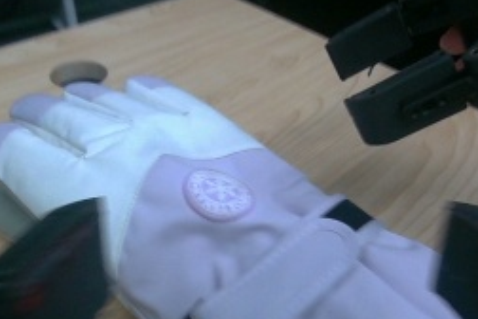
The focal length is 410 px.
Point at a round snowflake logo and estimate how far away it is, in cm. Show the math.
Pixel: (217, 194)
Edge pixels: (186, 180), (245, 210)
Size in pixels = sqrt((245 - 186)^2 + (210 - 180)^2) = 66 px
Actual size: about 2.8 cm
Depth = focal length * actual size / size in pixels = 410 * 2.8 / 66 = 17.4 cm
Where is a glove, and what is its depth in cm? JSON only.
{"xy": [270, 283], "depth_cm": 15.1}
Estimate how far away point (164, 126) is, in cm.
20.2
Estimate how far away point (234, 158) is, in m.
0.199
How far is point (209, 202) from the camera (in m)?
0.165
